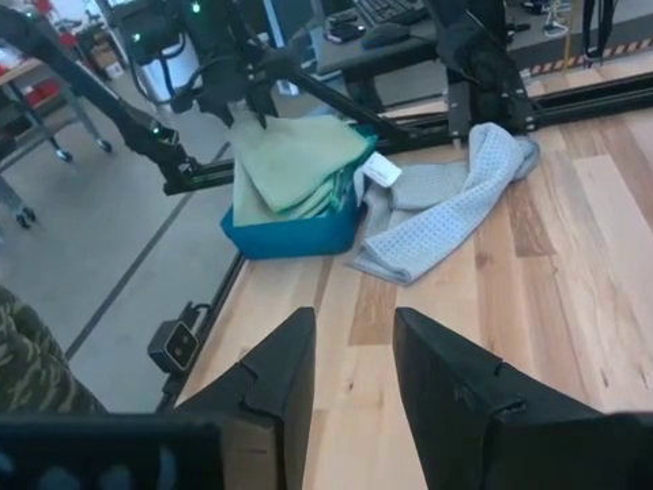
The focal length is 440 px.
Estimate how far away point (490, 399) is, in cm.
6.2
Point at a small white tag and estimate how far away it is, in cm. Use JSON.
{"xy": [378, 168], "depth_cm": 61.4}
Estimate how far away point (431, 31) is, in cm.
101.8
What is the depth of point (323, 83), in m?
0.727
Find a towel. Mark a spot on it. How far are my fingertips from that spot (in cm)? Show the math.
Where the fingertips would meet: pixel (353, 323), depth: about 10.9 cm
Towel: pixel (426, 213), depth: about 54.4 cm
Ahead = object depth - fingertip depth = 54.4 - 10.9 = 43.5 cm
Right of the fingertips: about 13.2 cm
Down from the fingertips: about -6.1 cm
Straight-line distance = sqrt(ahead^2 + right^2 + down^2) = sqrt(43.5^2 + 13.2^2 + (-6.1)^2) = 45.9 cm
